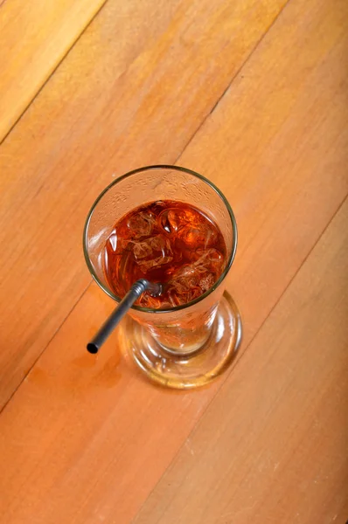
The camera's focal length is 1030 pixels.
The glass base lies at roughly 64.7cm from the camera.
From the lens, the drinking glass is about 58.1cm away.
Relative to the camera, the glass rim sits at a depth of 53.6cm.
The distance between the lens and the surface at <202, 24> is 65.8cm.
